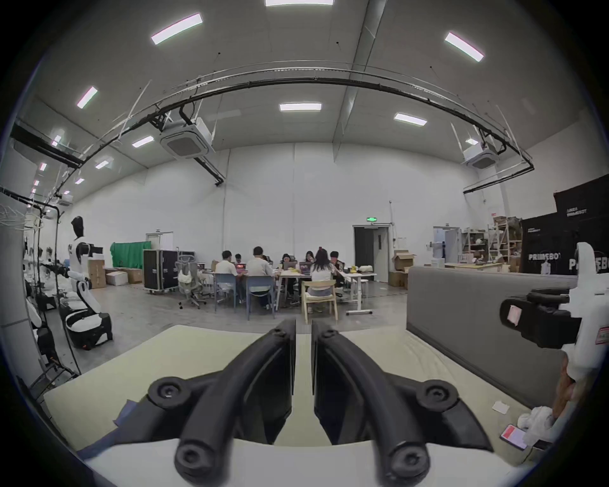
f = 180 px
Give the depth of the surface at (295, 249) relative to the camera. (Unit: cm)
621.1 cm
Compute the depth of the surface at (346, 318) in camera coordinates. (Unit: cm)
299.6 cm
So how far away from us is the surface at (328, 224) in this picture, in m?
6.303 m
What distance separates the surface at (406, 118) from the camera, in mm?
4443 mm
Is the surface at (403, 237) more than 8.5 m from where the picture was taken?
nope
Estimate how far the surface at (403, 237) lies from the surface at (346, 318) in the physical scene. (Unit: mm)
4843 mm
